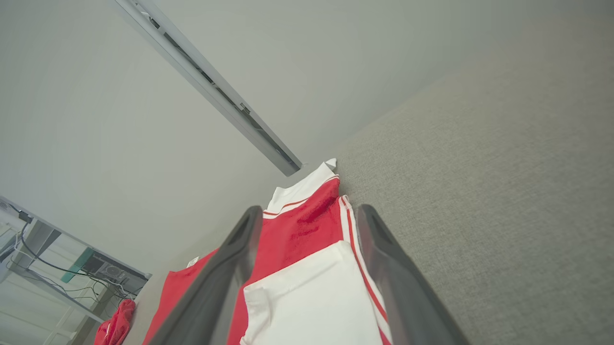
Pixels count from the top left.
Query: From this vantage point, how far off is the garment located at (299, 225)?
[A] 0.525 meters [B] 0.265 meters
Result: [B] 0.265 meters
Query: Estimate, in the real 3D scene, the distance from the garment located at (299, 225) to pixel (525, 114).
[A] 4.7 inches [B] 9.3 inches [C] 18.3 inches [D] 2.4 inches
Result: [B] 9.3 inches
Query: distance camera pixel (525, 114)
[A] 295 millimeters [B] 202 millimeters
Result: [B] 202 millimeters
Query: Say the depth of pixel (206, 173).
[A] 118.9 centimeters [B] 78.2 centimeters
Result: [B] 78.2 centimeters
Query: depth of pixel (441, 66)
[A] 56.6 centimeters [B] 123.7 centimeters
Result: [A] 56.6 centimeters
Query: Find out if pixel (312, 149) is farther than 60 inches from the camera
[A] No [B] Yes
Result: [A] No
